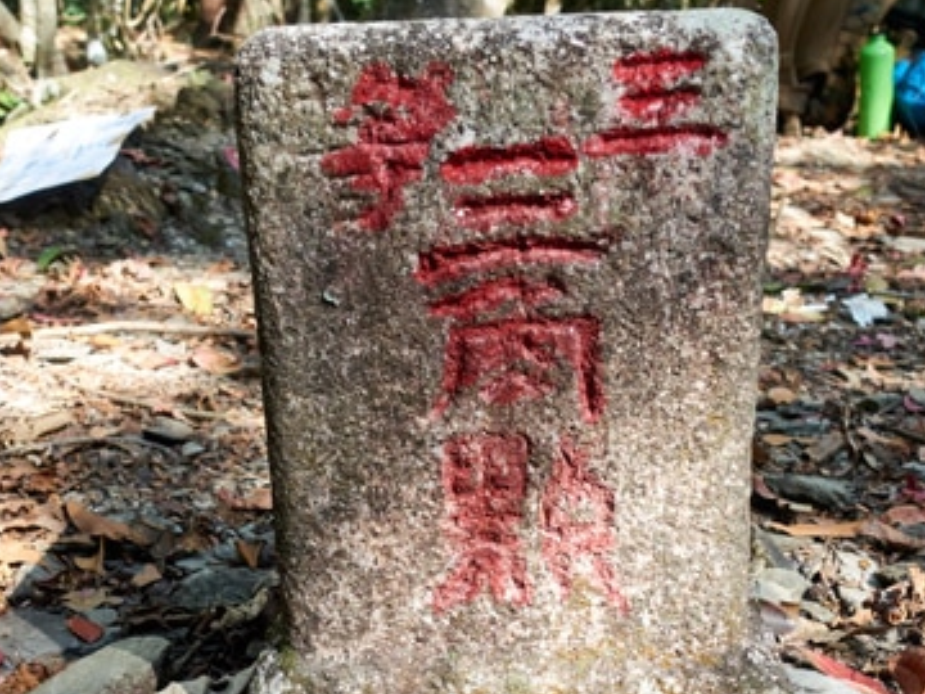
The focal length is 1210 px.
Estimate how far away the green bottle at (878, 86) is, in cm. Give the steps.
Opposite edges: (878, 33), (873, 139)
Actual span ≈ 13.1 cm
Apparent span = sqrt((878 - 873)^2 + (139 - 33)^2) = 106 px
Distance = focal length * actual span / apparent span = 1210 * 13.1 / 106 = 149.5 cm
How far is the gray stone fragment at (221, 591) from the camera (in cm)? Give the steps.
Opposite edges: (169, 593), (274, 583)
Actual span ≈ 4.9 cm
Apparent span = sqrt((274 - 169)^2 + (593 - 583)^2) = 105 px
Distance = focal length * actual span / apparent span = 1210 * 4.9 / 105 = 56.5 cm
